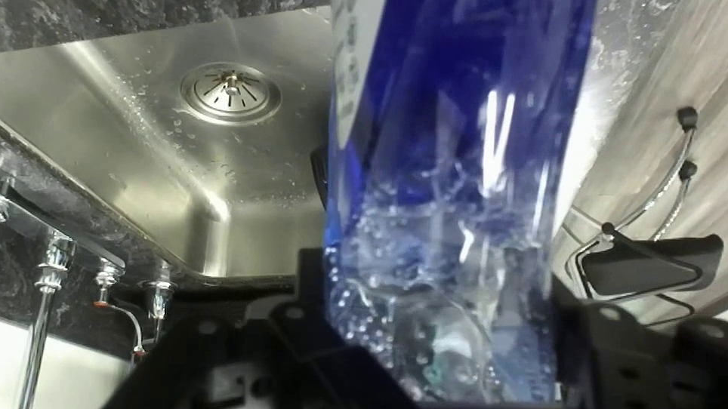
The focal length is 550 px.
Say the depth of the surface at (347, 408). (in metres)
roughly 0.09 m

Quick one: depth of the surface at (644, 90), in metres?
roughly 1.84 m

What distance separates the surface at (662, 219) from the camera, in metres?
roughly 2.60 m

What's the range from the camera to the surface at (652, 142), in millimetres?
roughly 2124 mm

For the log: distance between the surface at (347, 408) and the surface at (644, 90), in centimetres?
roughly 201 cm

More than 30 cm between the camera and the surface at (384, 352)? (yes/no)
no

